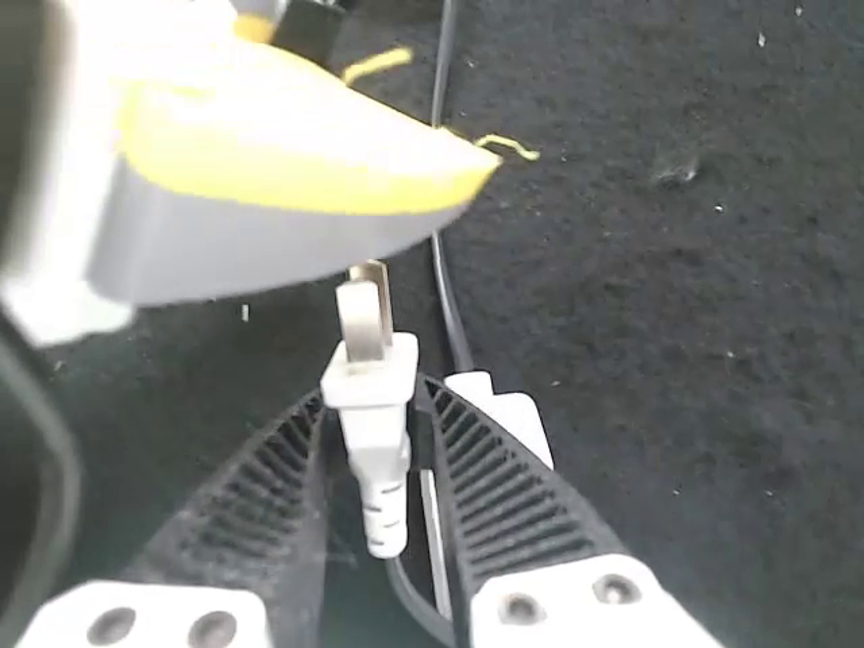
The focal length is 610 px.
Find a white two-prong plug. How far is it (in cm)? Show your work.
Location: (370, 374)
Edge pixels: (328, 407), (405, 411)
Size in the image = √((405 - 328)² + (411 - 407)²) = 77 px
True size ≈ 1.4 cm
Distance = focal length · true size / size in the image = 610 · 1.4 / 77 = 11.1 cm
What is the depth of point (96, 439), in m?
0.149
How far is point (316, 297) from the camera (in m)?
0.164
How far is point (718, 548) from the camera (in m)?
0.158
